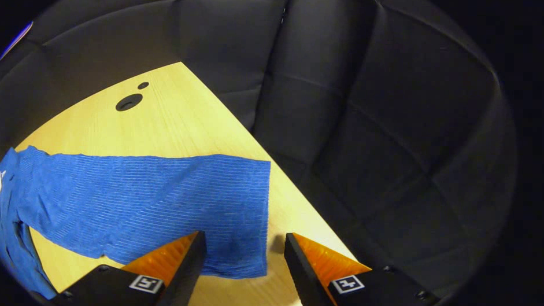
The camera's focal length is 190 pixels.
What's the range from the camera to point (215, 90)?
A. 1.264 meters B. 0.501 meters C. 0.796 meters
B
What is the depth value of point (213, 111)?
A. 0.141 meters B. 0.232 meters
B
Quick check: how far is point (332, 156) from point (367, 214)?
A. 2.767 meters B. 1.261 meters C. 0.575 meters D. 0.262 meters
D
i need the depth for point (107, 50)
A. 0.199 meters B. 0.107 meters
A
